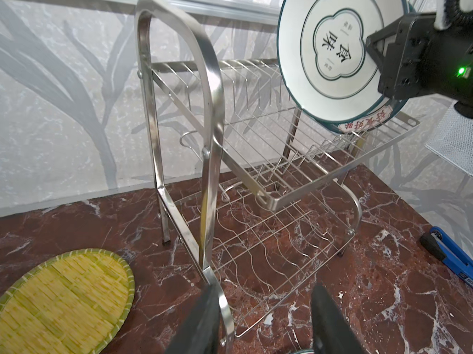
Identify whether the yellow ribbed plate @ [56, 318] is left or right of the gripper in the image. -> left
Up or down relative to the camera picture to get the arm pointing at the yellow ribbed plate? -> down
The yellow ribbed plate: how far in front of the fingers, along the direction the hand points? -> ~0.162 m
